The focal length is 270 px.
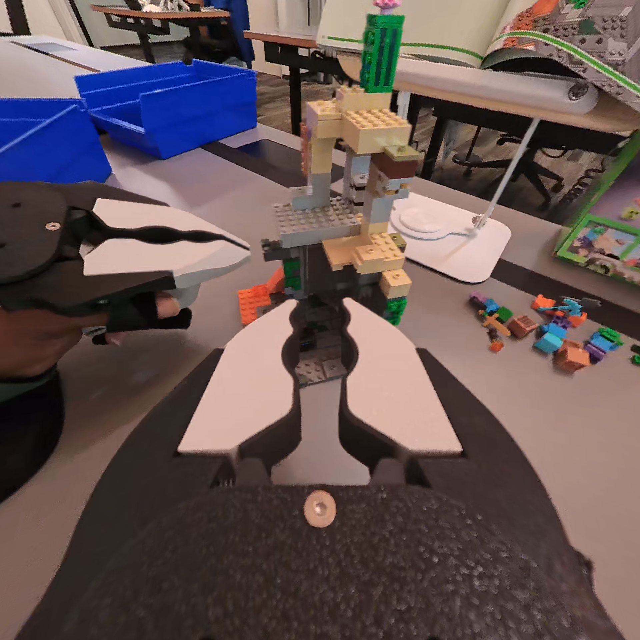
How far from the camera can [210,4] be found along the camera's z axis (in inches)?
117.43

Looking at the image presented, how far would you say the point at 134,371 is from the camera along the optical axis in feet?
0.777

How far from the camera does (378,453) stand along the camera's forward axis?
68mm

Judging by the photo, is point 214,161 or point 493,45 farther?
point 214,161

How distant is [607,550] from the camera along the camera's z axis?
0.166m

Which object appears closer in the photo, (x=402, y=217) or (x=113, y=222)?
(x=113, y=222)

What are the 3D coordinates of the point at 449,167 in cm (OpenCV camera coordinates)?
(108.9, -127.7, 225.3)

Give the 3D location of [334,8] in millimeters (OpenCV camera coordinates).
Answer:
(16, -348, 300)

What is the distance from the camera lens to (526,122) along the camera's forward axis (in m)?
1.285

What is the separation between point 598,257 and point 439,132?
5.625ft

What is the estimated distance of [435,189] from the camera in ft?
1.552

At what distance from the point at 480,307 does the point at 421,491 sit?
11.49 inches

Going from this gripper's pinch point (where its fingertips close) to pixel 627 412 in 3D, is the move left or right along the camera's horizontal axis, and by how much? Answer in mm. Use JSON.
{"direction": "right", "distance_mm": 254}

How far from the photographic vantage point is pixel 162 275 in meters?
0.152

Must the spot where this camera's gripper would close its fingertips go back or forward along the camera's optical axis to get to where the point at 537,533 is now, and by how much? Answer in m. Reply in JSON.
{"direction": "back", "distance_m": 0.095}

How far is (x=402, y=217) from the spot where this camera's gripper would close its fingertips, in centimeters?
30.3

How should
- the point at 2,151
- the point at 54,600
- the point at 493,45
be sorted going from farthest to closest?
the point at 2,151 → the point at 493,45 → the point at 54,600

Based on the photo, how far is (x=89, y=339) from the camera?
256 mm

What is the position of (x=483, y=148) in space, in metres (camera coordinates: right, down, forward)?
(1.573, -1.643, 2.578)

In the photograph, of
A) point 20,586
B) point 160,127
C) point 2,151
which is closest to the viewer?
point 20,586

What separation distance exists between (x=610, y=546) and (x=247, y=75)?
2.763ft

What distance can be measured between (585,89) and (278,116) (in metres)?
3.717

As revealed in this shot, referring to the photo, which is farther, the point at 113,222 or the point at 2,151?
the point at 2,151

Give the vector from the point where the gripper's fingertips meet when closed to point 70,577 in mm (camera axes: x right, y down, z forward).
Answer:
(-42, 51, -100)

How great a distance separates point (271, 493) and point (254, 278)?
0.286m

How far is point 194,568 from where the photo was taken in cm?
4.2

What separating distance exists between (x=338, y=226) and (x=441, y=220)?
0.251 meters
